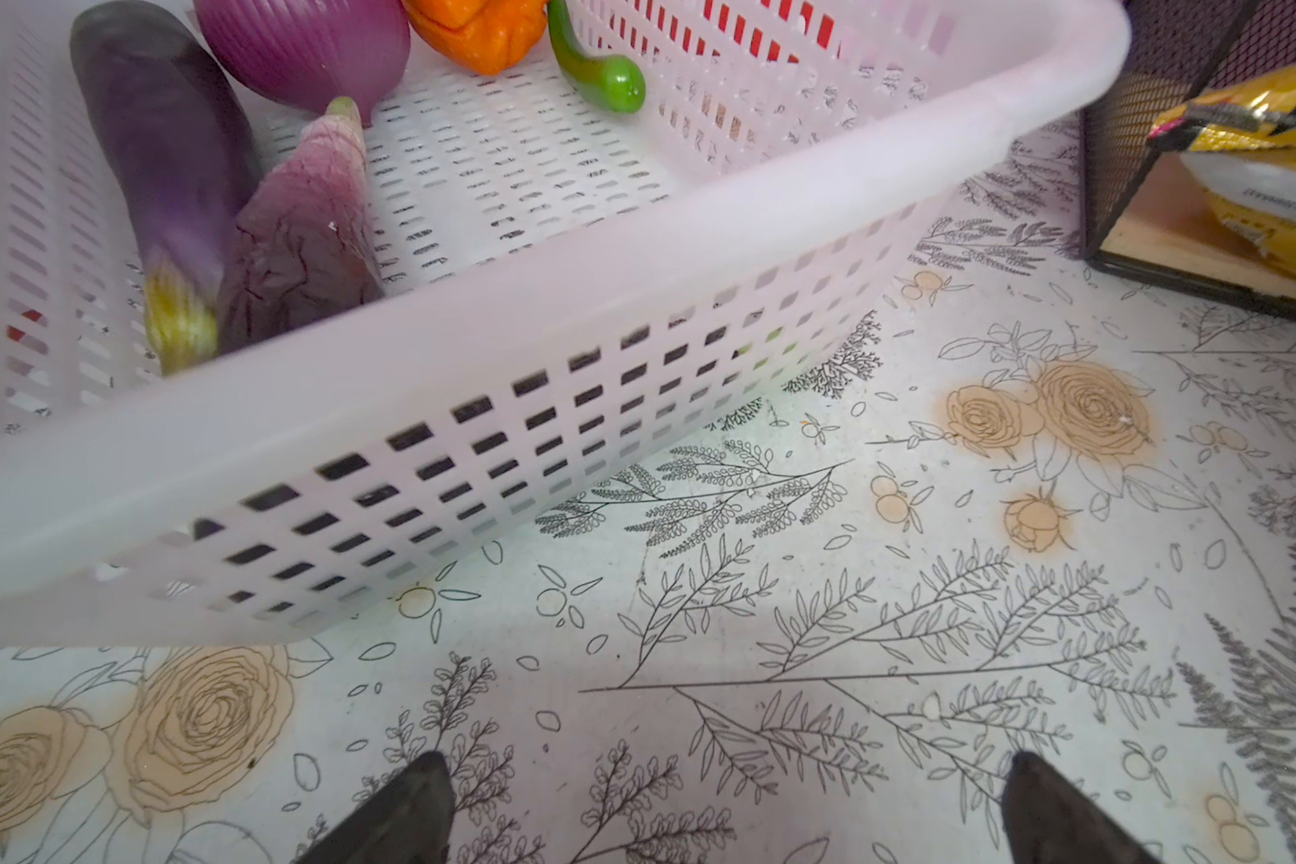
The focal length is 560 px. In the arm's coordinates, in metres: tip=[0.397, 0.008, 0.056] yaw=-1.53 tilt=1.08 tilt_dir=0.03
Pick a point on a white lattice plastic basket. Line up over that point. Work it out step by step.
White lattice plastic basket: pixel (224, 503)
Spot straight below the gripper: (724, 814)
Error right in the image: about -0.055 m
Error up in the image: about 0.019 m
Image right, in the arm's axes = (cos(yaw), sin(yaw)) = (cos(-1.53), sin(-1.53)) = (0.041, -0.999)
Image up, in the arm's axes = (-sin(yaw), cos(yaw)) = (0.999, 0.041)
Move = error right * image right + error up * image up = -0.055 * (0.041, -0.999) + 0.019 * (0.999, 0.041) = (0.017, 0.056) m
New position = tip + move = (0.397, 0.008) + (0.017, 0.056) = (0.414, 0.064) m
Distance to move = sqrt(0.017^2 + 0.056^2) = 0.059 m
Lined up already (within 0.02 m)? 0.059 >= 0.02, so no
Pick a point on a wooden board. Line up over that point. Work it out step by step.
Wooden board: pixel (1169, 232)
Spot straight below the gripper: (724, 814)
Error right in the image: about 0.184 m
Error up in the image: about 0.189 m
Image right, in the arm's axes = (cos(yaw), sin(yaw)) = (cos(-1.53), sin(-1.53)) = (0.041, -0.999)
Image up, in the arm's axes = (-sin(yaw), cos(yaw)) = (0.999, 0.041)
Move = error right * image right + error up * image up = 0.184 * (0.041, -0.999) + 0.189 * (0.999, 0.041) = (0.196, -0.176) m
New position = tip + move = (0.397, 0.008) + (0.196, -0.176) = (0.593, -0.168) m
Distance to move = sqrt(0.196^2 + (-0.176)^2) = 0.263 m
Lined up already (within 0.02 m)? 0.263 >= 0.02, so no
